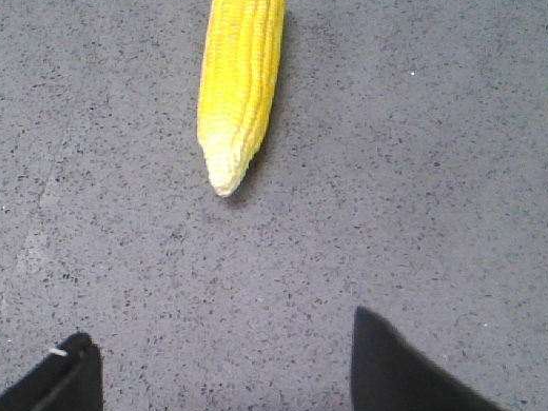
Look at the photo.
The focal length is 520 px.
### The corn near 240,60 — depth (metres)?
0.310 m

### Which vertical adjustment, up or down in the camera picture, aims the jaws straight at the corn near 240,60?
up

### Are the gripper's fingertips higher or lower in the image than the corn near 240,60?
lower

